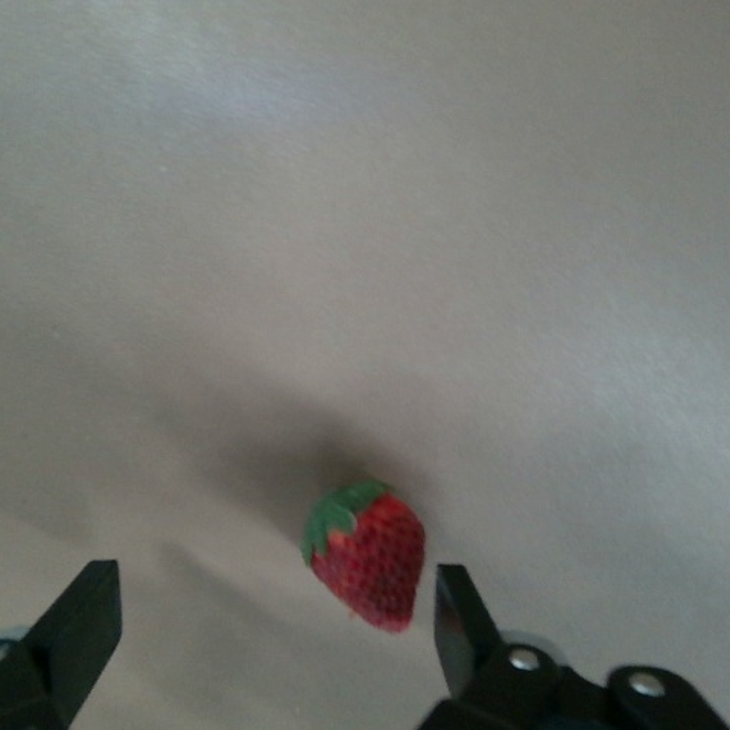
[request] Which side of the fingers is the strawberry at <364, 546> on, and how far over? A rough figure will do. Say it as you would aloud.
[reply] right: two centimetres
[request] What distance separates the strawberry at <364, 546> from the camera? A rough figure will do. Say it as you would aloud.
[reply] fifteen centimetres
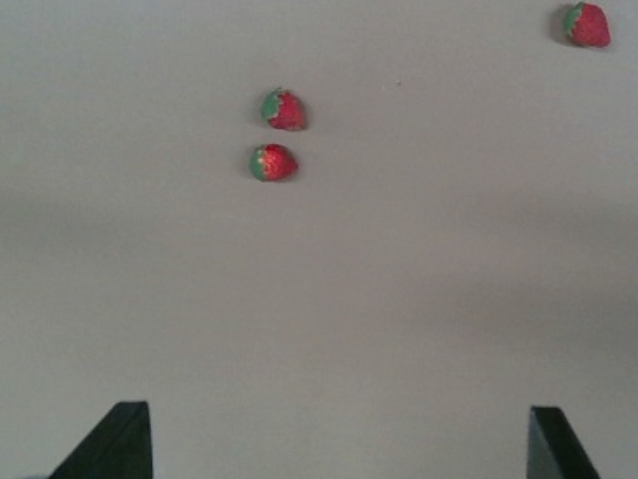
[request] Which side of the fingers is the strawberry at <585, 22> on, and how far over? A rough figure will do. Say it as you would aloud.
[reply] right: seventeen centimetres
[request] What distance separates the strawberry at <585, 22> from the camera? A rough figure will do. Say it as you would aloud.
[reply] fifty centimetres
